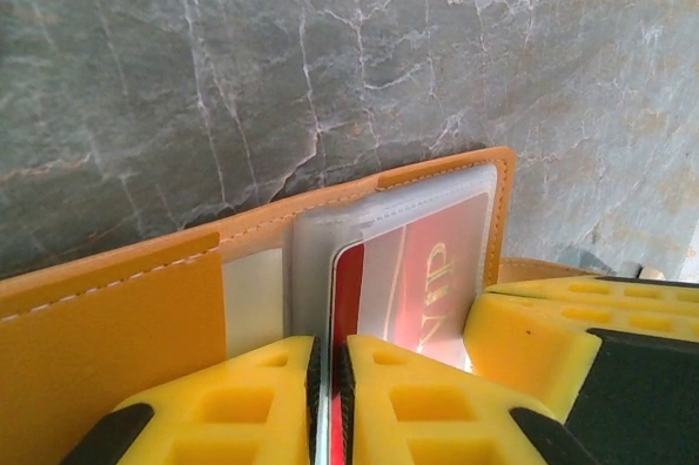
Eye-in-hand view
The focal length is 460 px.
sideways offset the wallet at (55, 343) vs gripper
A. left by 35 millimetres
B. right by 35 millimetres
A.
